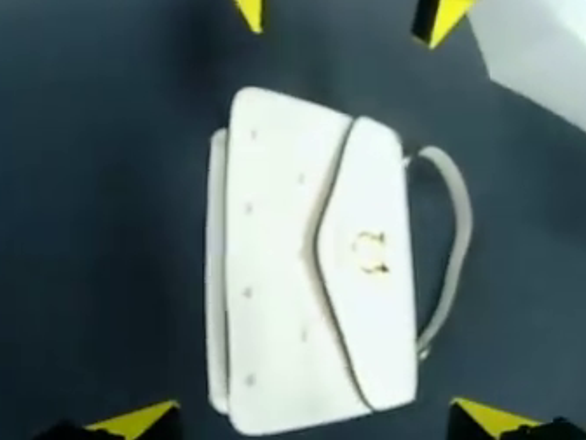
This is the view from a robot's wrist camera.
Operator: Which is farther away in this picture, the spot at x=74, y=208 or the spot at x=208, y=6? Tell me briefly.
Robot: Probably the spot at x=208, y=6.
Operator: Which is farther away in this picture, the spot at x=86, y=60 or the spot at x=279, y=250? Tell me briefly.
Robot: Probably the spot at x=86, y=60.
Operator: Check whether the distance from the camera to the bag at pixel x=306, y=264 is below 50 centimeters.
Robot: Yes
